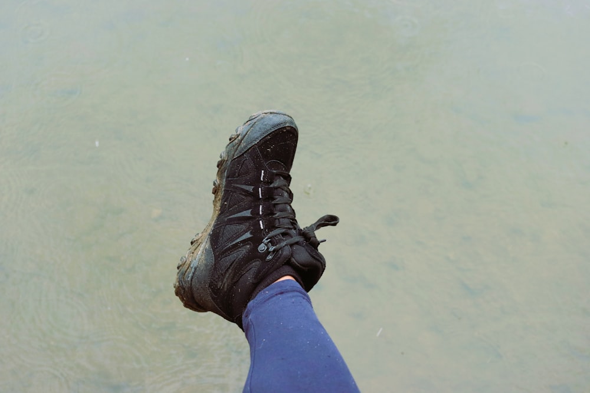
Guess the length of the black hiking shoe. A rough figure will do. approx. 267 mm
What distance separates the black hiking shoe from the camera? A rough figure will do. approx. 1072 mm
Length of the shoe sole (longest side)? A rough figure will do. approx. 268 mm
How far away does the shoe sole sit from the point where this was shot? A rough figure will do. approx. 1092 mm
